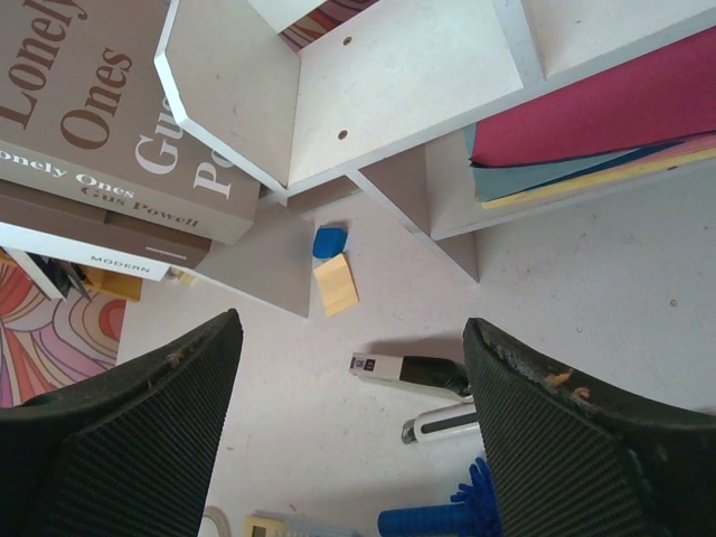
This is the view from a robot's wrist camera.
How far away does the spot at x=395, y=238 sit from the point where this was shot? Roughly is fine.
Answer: approx. 0.58 meters
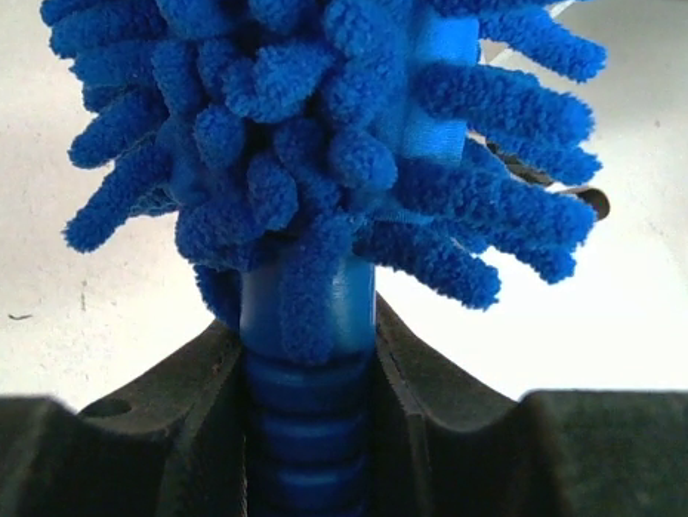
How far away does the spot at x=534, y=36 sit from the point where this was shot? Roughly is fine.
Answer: approx. 0.09 meters
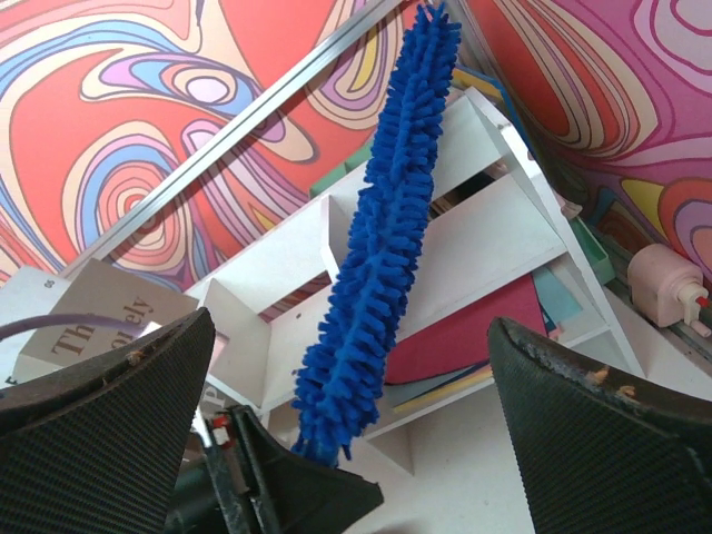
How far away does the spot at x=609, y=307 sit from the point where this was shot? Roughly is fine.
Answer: approx. 0.43 meters
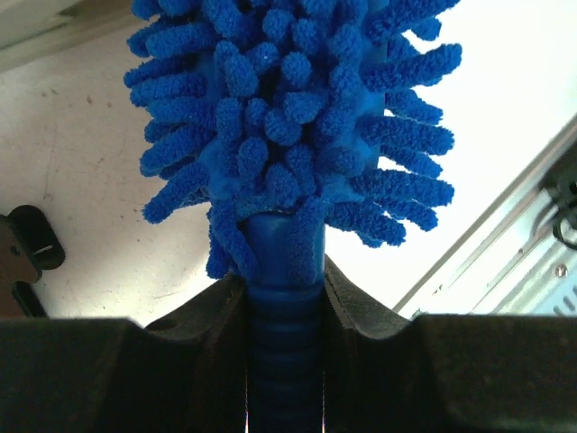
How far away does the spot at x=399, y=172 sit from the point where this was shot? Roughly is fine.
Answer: approx. 0.10 meters
